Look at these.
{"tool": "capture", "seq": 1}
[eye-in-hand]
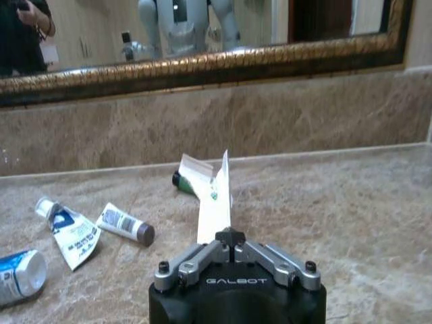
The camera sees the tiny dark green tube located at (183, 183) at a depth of 0.405 meters.
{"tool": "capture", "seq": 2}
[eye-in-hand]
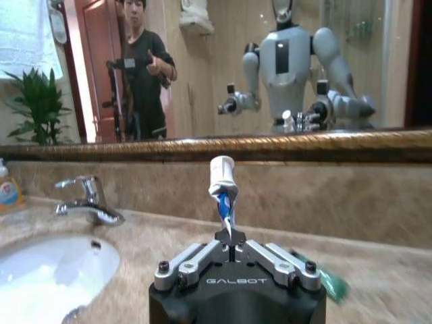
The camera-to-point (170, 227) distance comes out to 0.611 meters.
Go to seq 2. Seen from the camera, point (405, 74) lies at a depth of 1.433 meters.
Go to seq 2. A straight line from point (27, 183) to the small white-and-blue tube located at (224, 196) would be 1.150 meters long.
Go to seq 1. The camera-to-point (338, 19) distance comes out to 1.081 meters.
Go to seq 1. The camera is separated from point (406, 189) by 0.352 meters.
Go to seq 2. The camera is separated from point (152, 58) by 1.605 meters.
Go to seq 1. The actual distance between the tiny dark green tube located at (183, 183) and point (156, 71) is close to 0.201 meters.
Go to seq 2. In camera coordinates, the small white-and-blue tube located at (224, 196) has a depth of 0.235 meters.
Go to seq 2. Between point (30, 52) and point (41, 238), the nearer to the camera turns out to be point (41, 238).
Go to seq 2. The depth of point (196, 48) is 2.742 meters.
